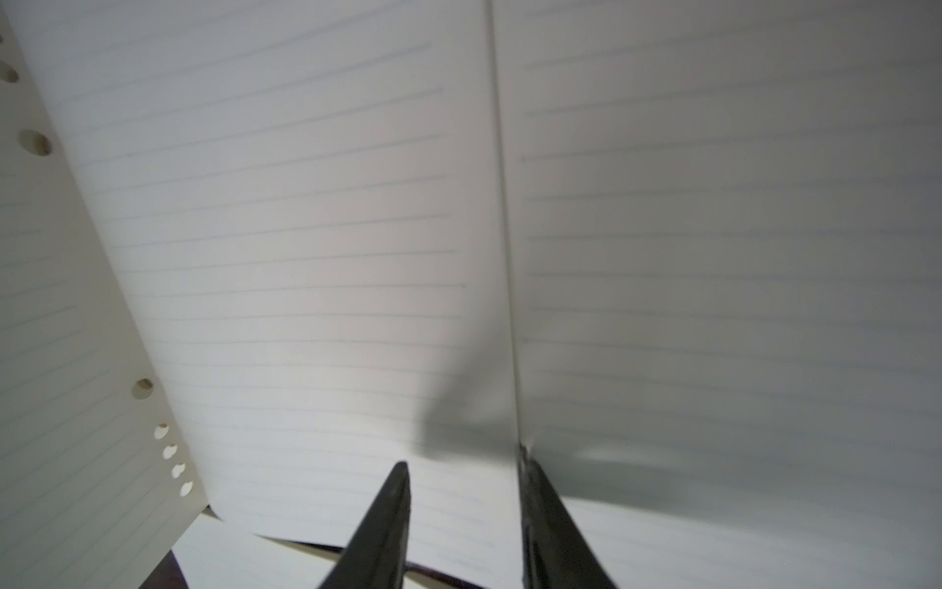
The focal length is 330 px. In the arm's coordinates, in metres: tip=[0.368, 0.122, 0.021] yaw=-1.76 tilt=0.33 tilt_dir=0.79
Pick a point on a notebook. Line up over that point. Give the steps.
Notebook: at (374, 234)
Going straight down, the gripper lands at: (470, 464)
Offset right in the image ≈ -0.025 m
Offset up in the image ≈ 0.065 m
Image right, in the arm's axes = (cos(yaw), sin(yaw)) = (cos(-1.76), sin(-1.76)) = (-0.188, -0.982)
Image up, in the arm's axes = (-sin(yaw), cos(yaw)) = (0.982, -0.188)
Move = offset right · image right + offset up · image up = -0.025 · (-0.188, -0.982) + 0.065 · (0.982, -0.188) = (0.069, 0.012) m
Goal = tip + move = (0.368, 0.122) + (0.069, 0.012) = (0.437, 0.134) m
Length of the move = √(0.069² + 0.012²) = 0.070 m
Lined up before moving (within 0.02 m)? 0.070 ≥ 0.02, so no
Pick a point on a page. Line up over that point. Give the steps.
Page: at (724, 148)
Going straight down, the gripper lands at: (470, 464)
Offset right in the image ≈ 0.048 m
Offset up in the image ≈ 0.081 m
Image right, in the arm's axes = (cos(yaw), sin(yaw)) = (cos(-1.76), sin(-1.76)) = (-0.188, -0.982)
Image up, in the arm's axes = (-sin(yaw), cos(yaw)) = (0.982, -0.188)
Move = offset right · image right + offset up · image up = 0.048 · (-0.188, -0.982) + 0.081 · (0.982, -0.188) = (0.071, -0.062) m
Goal = tip + move = (0.368, 0.122) + (0.071, -0.062) = (0.439, 0.060) m
Length of the move = √(0.071² + (-0.062)²) = 0.094 m
Lined up before moving (within 0.02 m)? 0.094 ≥ 0.02, so no
